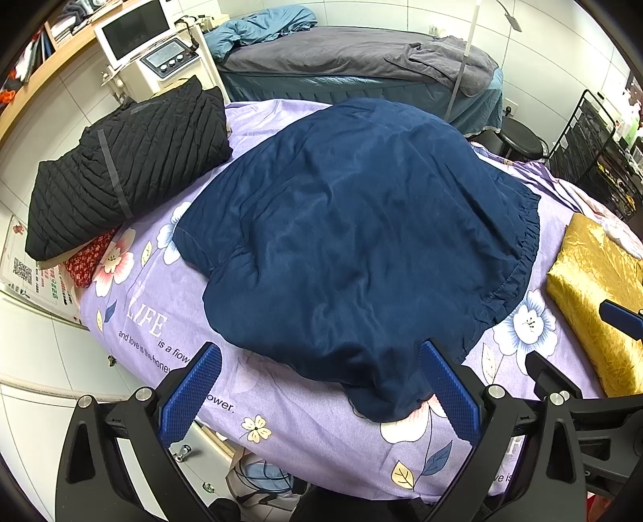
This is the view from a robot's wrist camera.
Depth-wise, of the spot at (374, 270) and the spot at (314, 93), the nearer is the spot at (374, 270).
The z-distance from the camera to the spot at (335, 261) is 0.21 m.
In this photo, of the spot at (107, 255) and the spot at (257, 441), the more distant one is the spot at (107, 255).
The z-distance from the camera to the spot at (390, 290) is 0.23 m.
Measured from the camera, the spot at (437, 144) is 0.25 m away.
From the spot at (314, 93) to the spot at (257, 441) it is 1.26 m.
